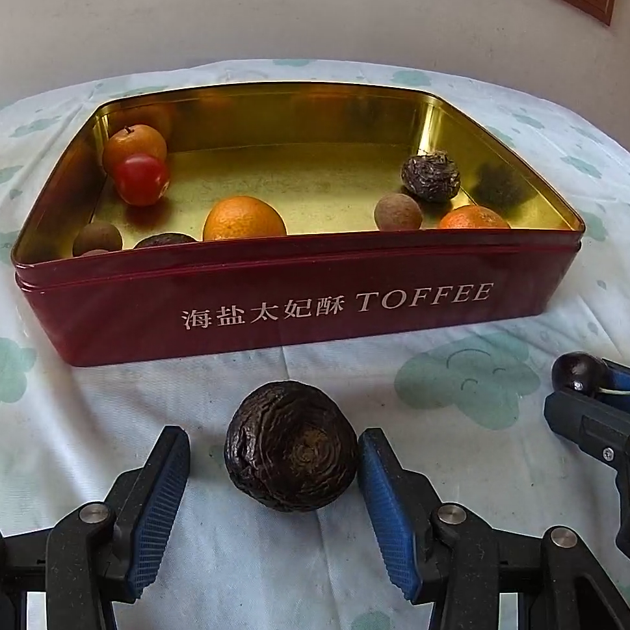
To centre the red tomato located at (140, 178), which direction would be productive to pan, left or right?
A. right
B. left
B. left

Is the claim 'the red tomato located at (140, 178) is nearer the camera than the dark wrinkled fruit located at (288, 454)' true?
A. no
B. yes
A. no

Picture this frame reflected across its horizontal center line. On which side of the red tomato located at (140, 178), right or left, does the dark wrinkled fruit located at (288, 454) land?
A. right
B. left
A. right

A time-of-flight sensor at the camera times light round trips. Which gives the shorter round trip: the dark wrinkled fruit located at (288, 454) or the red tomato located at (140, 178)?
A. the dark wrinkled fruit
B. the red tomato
A. the dark wrinkled fruit

